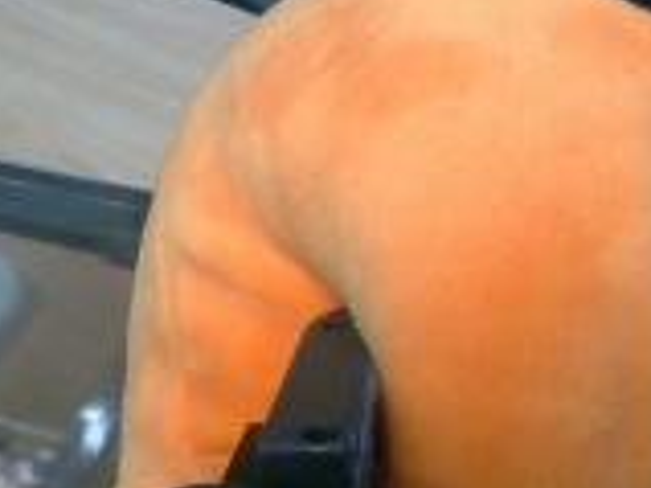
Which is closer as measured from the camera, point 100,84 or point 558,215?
point 558,215

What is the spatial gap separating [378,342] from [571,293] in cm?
1.9

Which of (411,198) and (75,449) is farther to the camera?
(75,449)

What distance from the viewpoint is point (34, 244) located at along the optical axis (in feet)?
1.09

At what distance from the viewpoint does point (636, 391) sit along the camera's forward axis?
3.10 inches

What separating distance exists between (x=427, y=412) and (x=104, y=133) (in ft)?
1.67

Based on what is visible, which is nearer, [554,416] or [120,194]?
[554,416]

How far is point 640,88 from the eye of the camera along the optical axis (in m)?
0.08

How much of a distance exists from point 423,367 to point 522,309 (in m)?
0.01

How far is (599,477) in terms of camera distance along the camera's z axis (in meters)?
0.08

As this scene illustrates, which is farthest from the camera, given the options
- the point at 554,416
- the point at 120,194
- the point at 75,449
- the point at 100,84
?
the point at 100,84

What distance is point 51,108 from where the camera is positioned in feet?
1.92

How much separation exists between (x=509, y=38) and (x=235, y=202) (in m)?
0.03

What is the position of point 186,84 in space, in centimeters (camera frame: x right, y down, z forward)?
(-8.7, -10.2, 60.5)

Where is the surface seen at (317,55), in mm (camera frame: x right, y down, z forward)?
(0, -19, 93)

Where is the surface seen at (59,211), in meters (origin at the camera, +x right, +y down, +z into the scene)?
(-0.088, -0.010, 0.316)

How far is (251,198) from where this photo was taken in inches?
3.74

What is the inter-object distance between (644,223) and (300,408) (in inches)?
1.38

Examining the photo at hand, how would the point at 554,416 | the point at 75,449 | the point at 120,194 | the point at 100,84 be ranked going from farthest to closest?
the point at 100,84
the point at 75,449
the point at 120,194
the point at 554,416

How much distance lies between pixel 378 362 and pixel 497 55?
1.22 inches

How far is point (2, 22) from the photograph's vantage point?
0.67 metres

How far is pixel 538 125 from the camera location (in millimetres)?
81

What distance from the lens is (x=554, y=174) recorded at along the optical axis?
0.08m
